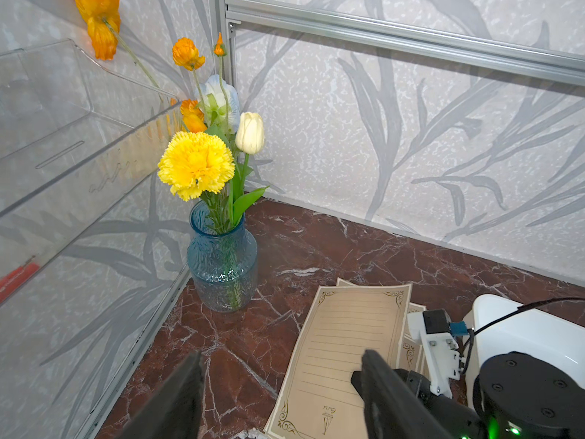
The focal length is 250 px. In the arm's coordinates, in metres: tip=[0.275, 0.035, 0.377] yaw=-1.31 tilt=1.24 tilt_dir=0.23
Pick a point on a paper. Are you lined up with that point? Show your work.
Paper: pixel (357, 316)
Spot straight below the gripper: below the picture
Gap right in the picture ≈ 0.184 m
Gap up in the picture ≈ 0.188 m
Picture right, in the arm's axes = (cos(yaw), sin(yaw)) = (cos(-1.31), sin(-1.31)) = (0.258, -0.966)
Picture up, in the arm's axes = (-sin(yaw), cos(yaw)) = (0.966, 0.258)
Move = gap right × picture right + gap up × picture up = 0.184 × (0.258, -0.966) + 0.188 × (0.966, 0.258) = (0.229, -0.129) m
Goal = tip + move = (0.275, 0.035) + (0.229, -0.129) = (0.504, -0.094) m
Distance to move = √(0.229² + (-0.129)²) = 0.263 m
Lined up (within 0.02 m)? 0.263 ≥ 0.02, so no
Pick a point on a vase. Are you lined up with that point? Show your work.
Vase: pixel (221, 254)
Spot straight below the gripper: below the picture
Gap right in the picture ≈ -0.074 m
Gap up in the picture ≈ 0.203 m
Picture right, in the arm's axes = (cos(yaw), sin(yaw)) = (cos(-1.31), sin(-1.31)) = (0.258, -0.966)
Picture up, in the arm's axes = (-sin(yaw), cos(yaw)) = (0.966, 0.258)
Move = gap right × picture right + gap up × picture up = -0.074 × (0.258, -0.966) + 0.203 × (0.966, 0.258) = (0.177, 0.124) m
Goal = tip + move = (0.275, 0.035) + (0.177, 0.124) = (0.452, 0.159) m
Distance to move = √(0.177² + 0.124²) = 0.216 m
Lined up (within 0.02 m)? 0.216 ≥ 0.02, so no
